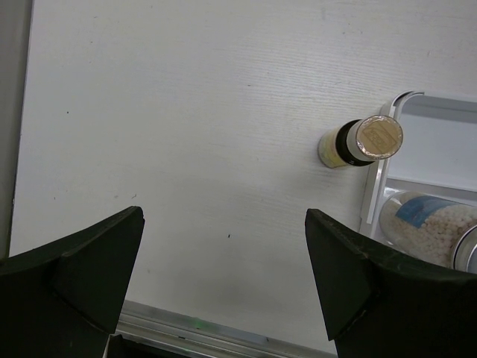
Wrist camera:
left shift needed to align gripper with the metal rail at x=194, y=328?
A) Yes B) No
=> A) Yes
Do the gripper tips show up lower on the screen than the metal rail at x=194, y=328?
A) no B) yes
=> A) no
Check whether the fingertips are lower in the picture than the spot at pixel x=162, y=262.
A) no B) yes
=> A) no
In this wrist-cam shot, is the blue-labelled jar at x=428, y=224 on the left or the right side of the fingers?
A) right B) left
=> A) right
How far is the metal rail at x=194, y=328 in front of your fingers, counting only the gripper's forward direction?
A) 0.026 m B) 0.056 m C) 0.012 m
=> C) 0.012 m
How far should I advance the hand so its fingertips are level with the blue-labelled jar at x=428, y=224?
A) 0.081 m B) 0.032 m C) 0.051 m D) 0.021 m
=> B) 0.032 m
